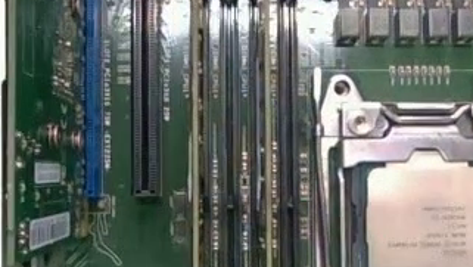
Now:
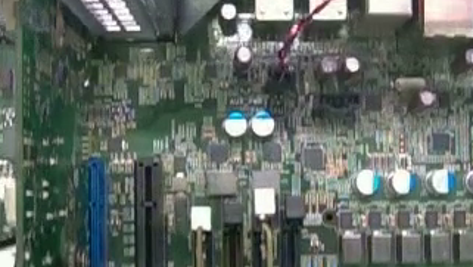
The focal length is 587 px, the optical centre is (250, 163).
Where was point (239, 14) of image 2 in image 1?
out of view
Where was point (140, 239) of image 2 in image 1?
[136, 8]
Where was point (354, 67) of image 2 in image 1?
out of view
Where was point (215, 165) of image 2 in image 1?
out of view
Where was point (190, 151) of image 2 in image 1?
out of view
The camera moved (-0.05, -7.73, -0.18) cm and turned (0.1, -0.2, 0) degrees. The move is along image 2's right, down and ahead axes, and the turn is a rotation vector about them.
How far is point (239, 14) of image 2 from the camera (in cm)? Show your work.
In image 1: out of view, so can't triangulate
Depth ≈ 20.4 cm
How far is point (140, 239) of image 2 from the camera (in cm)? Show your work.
In image 1: (136, 8)
Lens distortion: small
With the camera's turn undone = (136, 8) rotated by (-0.1, 0.2, 0) degrees = (138, 9)
Disparity in y = 9 − 239 = -230 px
Pixels from centre = 9 − 163 = -154 px
Depth = (focal length × move down − pixels from centre × move ahead) ÷ disparity = (587 × (-7.73) − (-154) × (-0.18)) ÷ (-230) = (-4537.51 − 27.72) ÷ (-230) = -4565.23 ÷ (-230) = 19.8 cm
